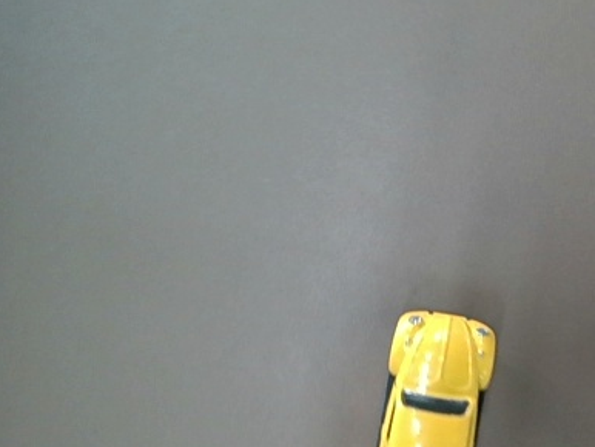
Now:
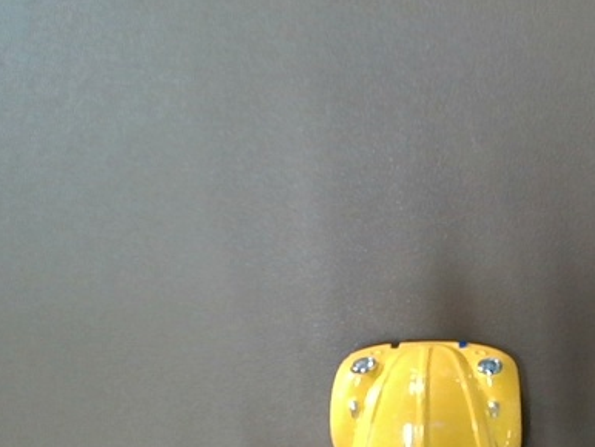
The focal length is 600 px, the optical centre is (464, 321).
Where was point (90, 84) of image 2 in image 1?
[335, 126]
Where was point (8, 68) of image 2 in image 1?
[292, 104]
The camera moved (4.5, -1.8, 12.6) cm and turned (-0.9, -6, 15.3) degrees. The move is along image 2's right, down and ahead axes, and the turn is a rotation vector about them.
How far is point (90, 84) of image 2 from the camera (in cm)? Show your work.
In image 1: (335, 126)
Lens distortion: small
With the camera's turn undone = (335, 126) rotated by (0.9, 6, -15.3) degrees = (351, 152)
Parallax in x = 351 − 90 = 261 px
Pixels from centre = 351 − 464 = -113 px
Depth = (focal length × move right − pixels from centre × move ahead) ÷ parallax = (600 × 4.5 − (-113) × 12.6) ÷ 261 = (2700 − (-1423.8)) ÷ 261 = 4123.8 ÷ 261 = 15.8 cm
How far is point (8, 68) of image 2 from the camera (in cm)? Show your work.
In image 1: (292, 104)
Lens distortion: small
With the camera's turn undone = (292, 104) rotated by (0.9, 6, -15.3) degrees = (306, 144)
Parallax in x = 306 − 8 = 298 px
Pixels from centre = 306 − 464 = -158 px
Depth = (focal length × move right − pixels from centre × move ahead) ÷ parallax = (600 × 4.5 − (-158) × 12.6) ÷ 298 = (2700 − (-1990.8)) ÷ 298 = 4690.8 ÷ 298 = 15.7 cm
